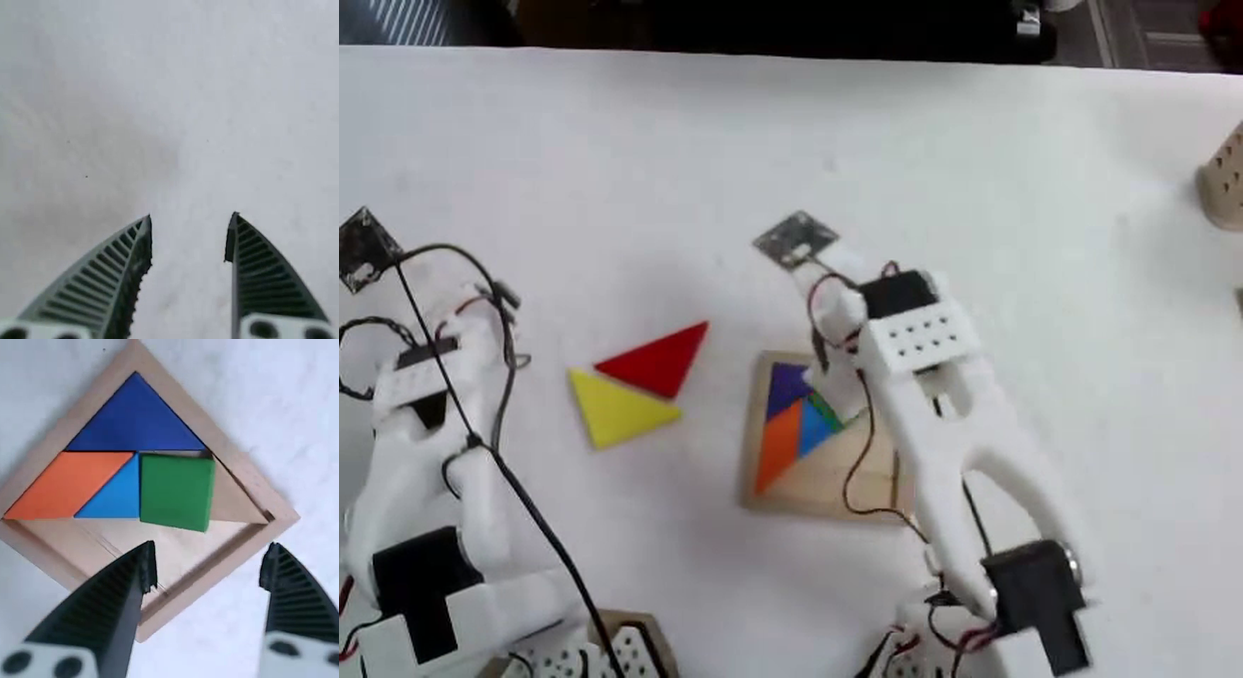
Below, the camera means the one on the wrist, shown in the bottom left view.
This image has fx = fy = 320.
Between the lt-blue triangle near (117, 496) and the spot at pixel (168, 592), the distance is 7.1cm.
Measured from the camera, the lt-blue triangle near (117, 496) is 16.5cm away.
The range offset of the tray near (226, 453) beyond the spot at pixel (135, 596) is 4.9cm.
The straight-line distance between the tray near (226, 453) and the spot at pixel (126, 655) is 10.3cm.
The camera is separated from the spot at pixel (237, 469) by 16.1cm.
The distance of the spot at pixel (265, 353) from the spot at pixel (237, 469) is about 5.5cm.
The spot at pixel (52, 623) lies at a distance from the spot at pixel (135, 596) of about 3.0cm.
